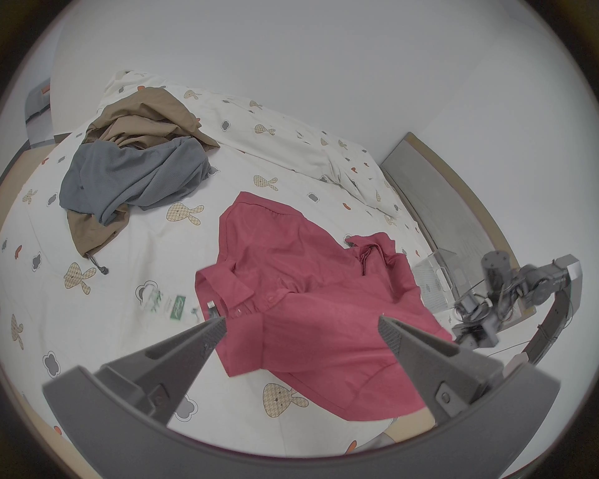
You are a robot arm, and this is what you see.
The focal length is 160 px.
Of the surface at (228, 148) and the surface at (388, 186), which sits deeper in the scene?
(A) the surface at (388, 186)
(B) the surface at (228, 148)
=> A
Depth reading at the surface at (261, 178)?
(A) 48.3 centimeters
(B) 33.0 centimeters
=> A
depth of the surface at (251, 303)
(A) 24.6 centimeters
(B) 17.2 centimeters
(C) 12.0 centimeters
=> A
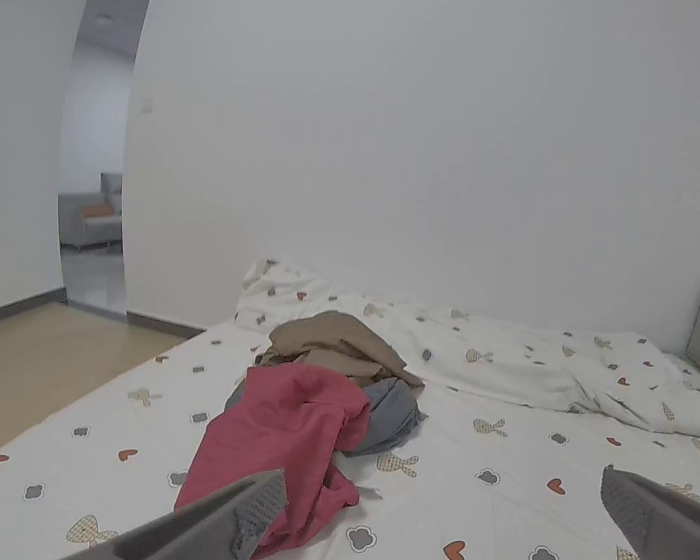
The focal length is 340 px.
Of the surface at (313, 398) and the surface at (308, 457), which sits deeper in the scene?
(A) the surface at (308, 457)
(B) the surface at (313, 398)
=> B
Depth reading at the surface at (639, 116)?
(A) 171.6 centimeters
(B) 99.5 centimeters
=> B
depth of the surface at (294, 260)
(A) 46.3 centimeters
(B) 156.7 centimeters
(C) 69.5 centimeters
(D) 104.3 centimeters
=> B
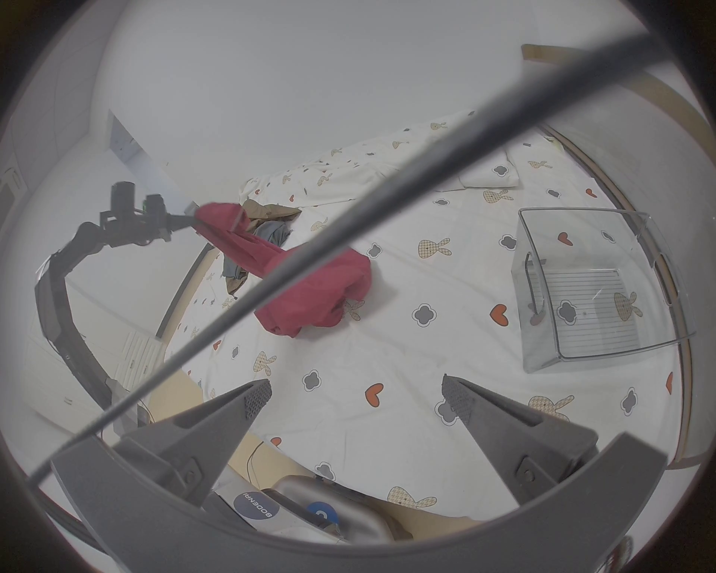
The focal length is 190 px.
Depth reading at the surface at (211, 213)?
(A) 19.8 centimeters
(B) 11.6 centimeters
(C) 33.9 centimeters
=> C
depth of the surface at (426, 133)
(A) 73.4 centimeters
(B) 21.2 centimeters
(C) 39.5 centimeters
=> A
